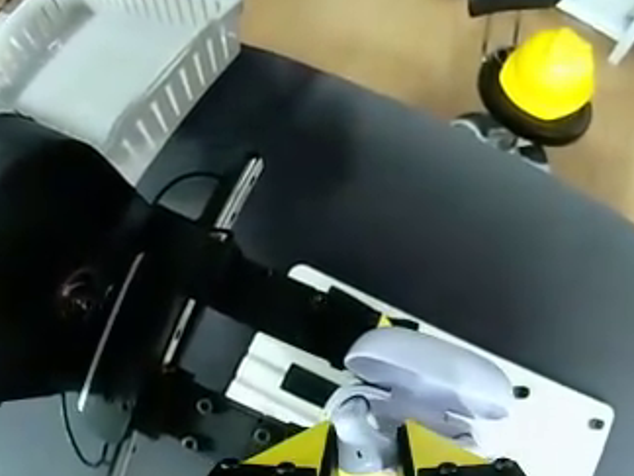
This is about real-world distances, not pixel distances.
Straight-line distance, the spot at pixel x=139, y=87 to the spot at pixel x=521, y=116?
It comes to 0.809m.
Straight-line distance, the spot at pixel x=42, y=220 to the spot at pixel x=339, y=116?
It comes to 0.327m.
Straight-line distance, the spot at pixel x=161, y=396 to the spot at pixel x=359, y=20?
It comes to 1.611m.
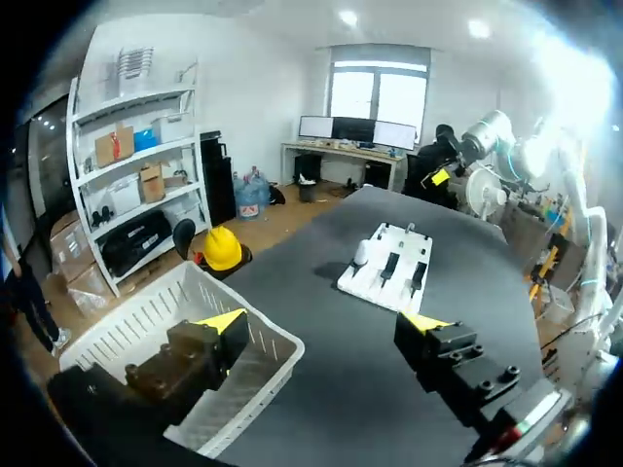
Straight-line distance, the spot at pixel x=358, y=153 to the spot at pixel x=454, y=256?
It comes to 2.100m.
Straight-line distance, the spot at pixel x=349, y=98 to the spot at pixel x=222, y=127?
It comes to 2.085m.
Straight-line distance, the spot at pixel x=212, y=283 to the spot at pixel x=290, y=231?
It comes to 1.769m.
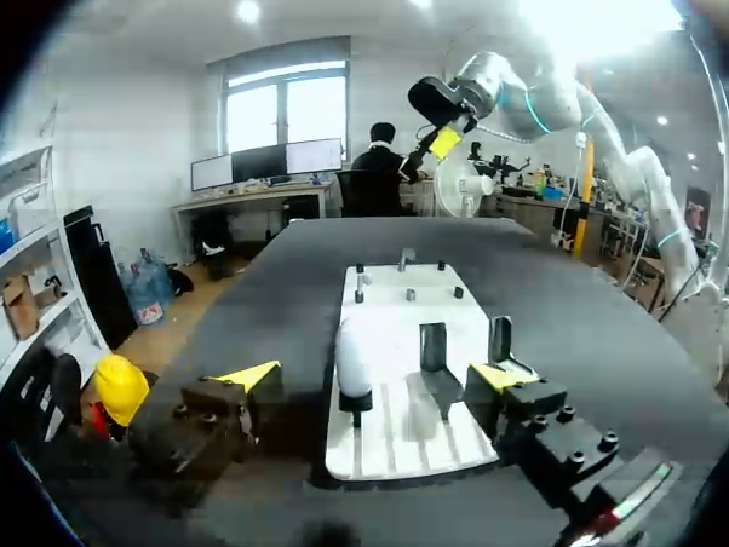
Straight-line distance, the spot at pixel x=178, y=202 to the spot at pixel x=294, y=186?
It comes to 1.452m.
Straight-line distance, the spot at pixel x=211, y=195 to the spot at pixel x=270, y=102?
It comes to 1.367m.
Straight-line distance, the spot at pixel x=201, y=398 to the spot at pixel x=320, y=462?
It comes to 0.105m.
